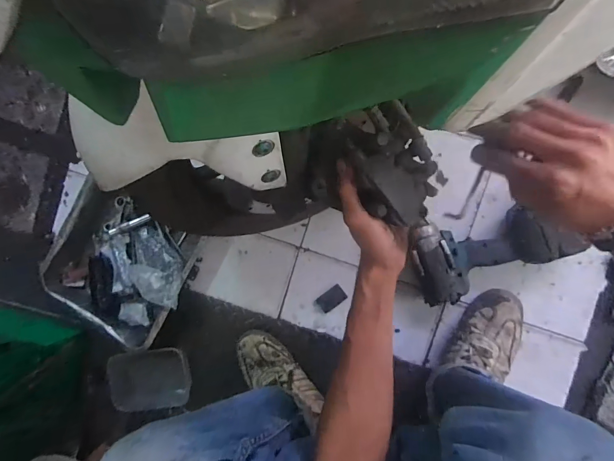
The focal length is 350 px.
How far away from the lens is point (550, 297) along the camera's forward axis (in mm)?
644

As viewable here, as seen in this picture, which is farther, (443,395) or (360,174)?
(443,395)

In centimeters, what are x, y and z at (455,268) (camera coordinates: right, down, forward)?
(25.6, 6.6, 60.8)

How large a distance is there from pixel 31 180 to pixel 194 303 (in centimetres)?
47.9

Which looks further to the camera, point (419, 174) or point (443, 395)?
point (443, 395)

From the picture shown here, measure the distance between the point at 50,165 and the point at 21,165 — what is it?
0.059m

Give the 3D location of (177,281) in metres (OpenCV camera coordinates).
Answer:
(-0.248, 0.097, 0.673)

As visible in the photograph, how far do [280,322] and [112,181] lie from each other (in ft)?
1.523

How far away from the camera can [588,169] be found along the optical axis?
0.265 meters

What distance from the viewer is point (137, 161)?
31.9cm

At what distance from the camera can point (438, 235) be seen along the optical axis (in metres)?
0.615

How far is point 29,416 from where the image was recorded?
0.670 metres

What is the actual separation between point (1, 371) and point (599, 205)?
2.792ft

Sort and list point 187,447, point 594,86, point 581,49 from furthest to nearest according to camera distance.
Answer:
point 594,86 → point 187,447 → point 581,49

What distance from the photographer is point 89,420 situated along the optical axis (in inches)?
31.04

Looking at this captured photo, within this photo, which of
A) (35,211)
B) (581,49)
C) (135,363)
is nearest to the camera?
(581,49)

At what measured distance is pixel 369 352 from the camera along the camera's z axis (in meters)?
0.401

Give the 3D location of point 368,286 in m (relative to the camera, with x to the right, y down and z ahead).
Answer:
(0.069, 0.063, 0.397)

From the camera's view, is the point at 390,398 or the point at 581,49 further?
the point at 390,398

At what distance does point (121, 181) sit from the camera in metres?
0.344

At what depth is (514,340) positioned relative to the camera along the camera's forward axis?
24.15 inches

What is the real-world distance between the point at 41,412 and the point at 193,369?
296 millimetres

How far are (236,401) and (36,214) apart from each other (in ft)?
2.164
